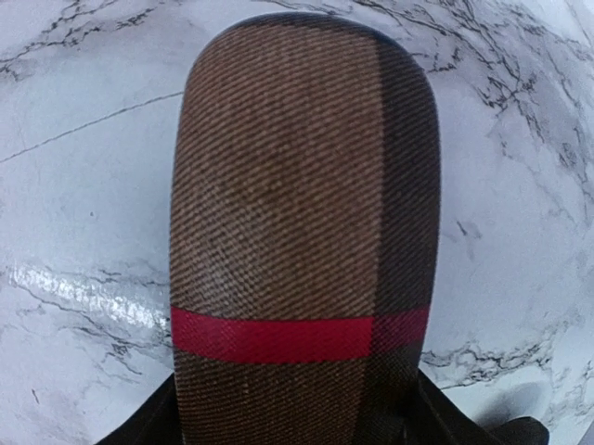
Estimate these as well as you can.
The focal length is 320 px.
The real-world distance between the case at <297, 185> and the spot at <146, 405> is approximately sixty-six millimetres.
From the look of it, the spot at <333, 363> is sixty-three millimetres from the camera.
Looking through the camera, the spot at <274, 100> is about fifty-nine millimetres away.
Looking through the camera, the case at <297, 185> is about sixty millimetres away.
The nearer to the camera, of the spot at <451, 333> and the spot at <172, 77>, is the spot at <172, 77>.
